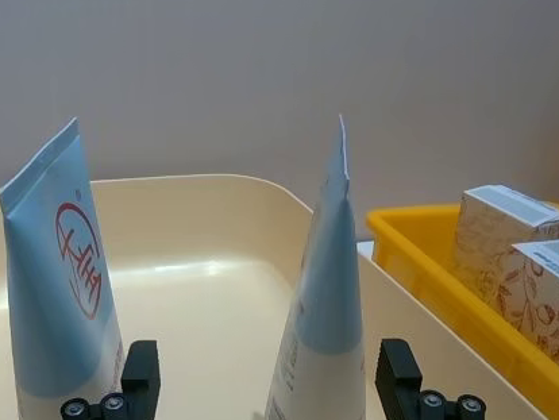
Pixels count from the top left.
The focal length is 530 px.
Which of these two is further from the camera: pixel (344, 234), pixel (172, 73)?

pixel (172, 73)

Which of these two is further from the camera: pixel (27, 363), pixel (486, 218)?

pixel (486, 218)

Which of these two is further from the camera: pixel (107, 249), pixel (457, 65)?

pixel (457, 65)

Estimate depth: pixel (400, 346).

17.2cm

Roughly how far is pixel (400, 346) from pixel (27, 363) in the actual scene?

11.4cm

